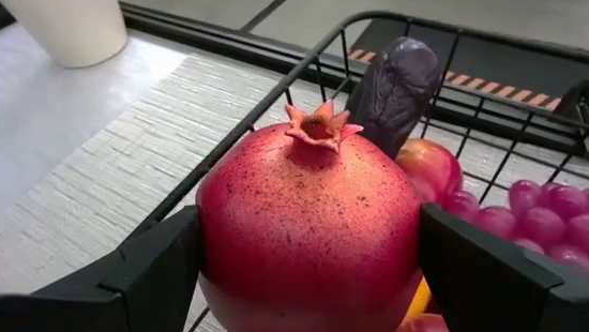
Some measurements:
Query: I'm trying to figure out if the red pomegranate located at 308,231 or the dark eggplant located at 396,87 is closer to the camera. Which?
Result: The red pomegranate
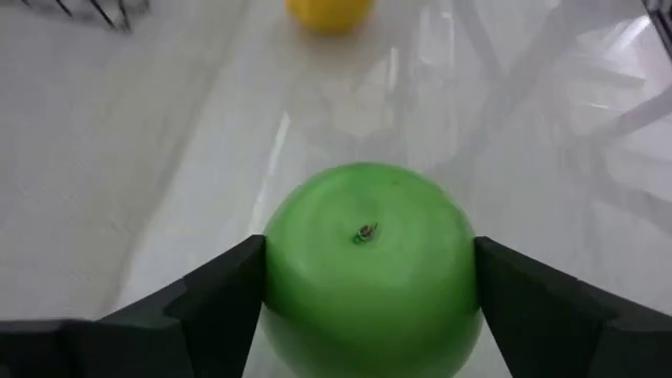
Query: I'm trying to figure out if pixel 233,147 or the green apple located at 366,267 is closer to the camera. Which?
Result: The green apple located at 366,267
